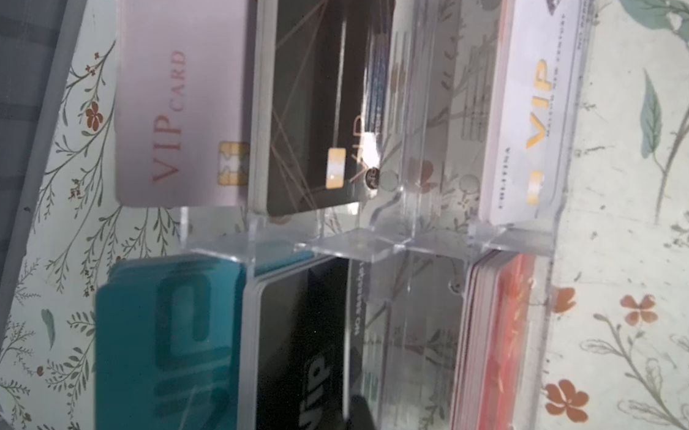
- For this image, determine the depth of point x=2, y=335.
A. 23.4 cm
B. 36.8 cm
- B
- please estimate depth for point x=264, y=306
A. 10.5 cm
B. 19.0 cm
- A
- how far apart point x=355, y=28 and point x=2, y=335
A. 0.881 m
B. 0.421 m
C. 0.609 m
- B
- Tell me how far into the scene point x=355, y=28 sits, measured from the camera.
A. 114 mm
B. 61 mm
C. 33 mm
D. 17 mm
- A
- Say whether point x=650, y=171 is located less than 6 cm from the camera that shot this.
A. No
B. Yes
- A
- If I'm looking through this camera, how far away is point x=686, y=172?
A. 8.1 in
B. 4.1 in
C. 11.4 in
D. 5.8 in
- D
